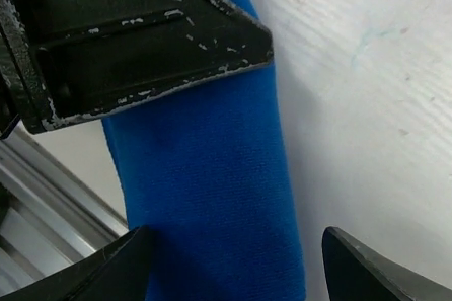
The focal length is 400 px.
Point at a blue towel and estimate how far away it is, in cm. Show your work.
Pixel: (199, 156)
Edges: (129, 224), (290, 188)
Size in the image = sqrt((290 - 129)^2 + (224 - 188)^2) = 165 px
Real size ≈ 6.6 cm
Depth = focal length * real size / size in the image = 400 * 6.6 / 165 = 16.0 cm
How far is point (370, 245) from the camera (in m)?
0.187
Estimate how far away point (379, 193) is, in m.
0.184
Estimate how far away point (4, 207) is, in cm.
25.2
